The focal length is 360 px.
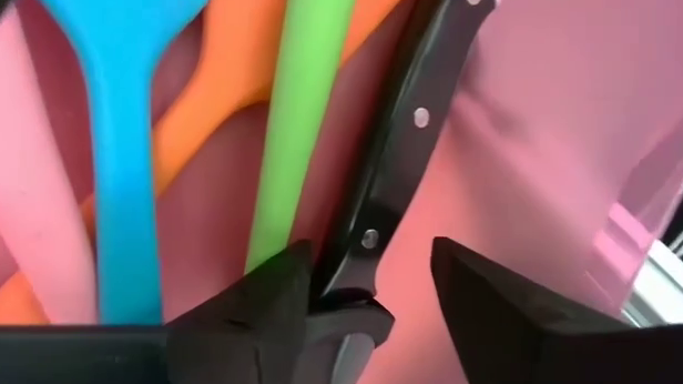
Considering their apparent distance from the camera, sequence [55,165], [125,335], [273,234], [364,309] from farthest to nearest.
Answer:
1. [364,309]
2. [273,234]
3. [55,165]
4. [125,335]

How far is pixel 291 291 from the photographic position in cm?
8.0

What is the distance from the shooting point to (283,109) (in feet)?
0.28

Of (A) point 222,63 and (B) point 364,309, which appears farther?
(B) point 364,309

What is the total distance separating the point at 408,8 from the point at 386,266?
3.51 inches

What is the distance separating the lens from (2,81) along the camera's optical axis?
2.45 inches

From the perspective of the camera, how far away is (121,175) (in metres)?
0.07

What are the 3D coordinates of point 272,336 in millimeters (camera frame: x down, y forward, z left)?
(28, 68, 13)

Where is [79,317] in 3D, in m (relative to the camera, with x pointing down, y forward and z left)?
(0.027, 0.076, 0.057)

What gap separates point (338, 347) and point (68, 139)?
0.10m

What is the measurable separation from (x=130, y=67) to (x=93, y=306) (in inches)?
2.04

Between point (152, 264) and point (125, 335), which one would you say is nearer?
point (125, 335)

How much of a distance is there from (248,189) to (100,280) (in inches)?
1.63

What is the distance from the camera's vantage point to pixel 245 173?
0.328 ft

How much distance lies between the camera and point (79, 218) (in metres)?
0.07

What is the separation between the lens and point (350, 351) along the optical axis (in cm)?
12.3

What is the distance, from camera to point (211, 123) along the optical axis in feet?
0.29
